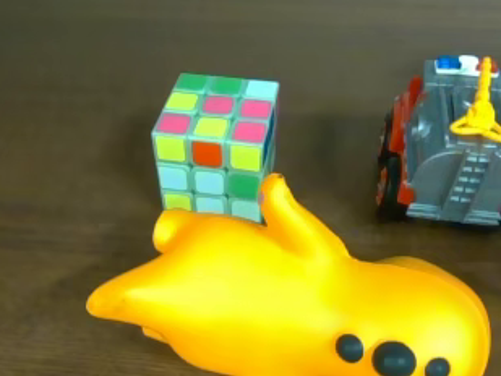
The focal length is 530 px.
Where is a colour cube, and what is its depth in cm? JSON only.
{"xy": [216, 123], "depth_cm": 25.9}
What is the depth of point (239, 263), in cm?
19.4
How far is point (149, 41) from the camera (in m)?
0.423
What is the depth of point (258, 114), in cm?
26.4
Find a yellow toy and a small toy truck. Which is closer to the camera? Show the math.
Yellow toy: pixel (302, 320), depth ≈ 18.7 cm
Small toy truck: pixel (449, 143), depth ≈ 22.7 cm
Compare the depths: 18.7 < 22.7
Closer to the camera: yellow toy
